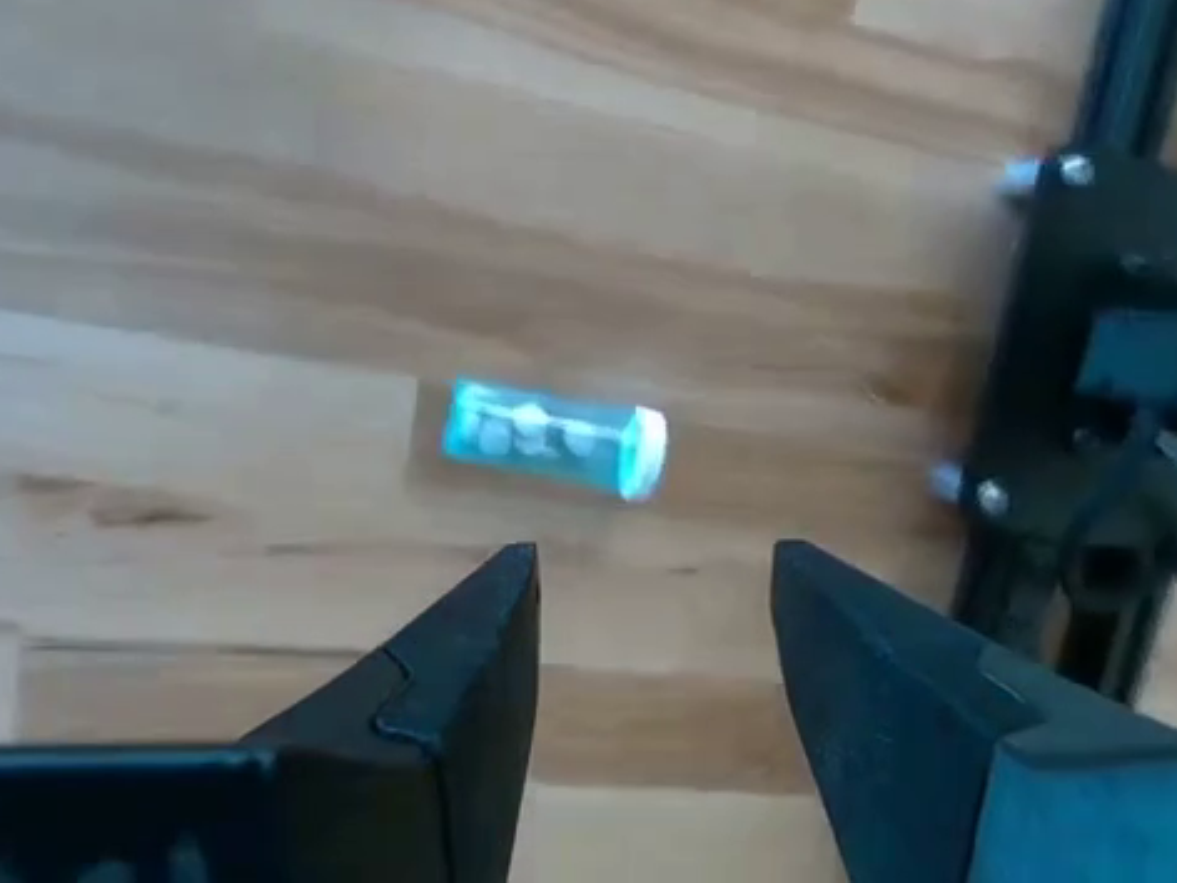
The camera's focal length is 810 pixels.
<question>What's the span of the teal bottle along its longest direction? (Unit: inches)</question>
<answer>Approx. 2.7 in.</answer>
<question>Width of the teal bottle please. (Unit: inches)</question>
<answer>Approx. 1.0 in.</answer>
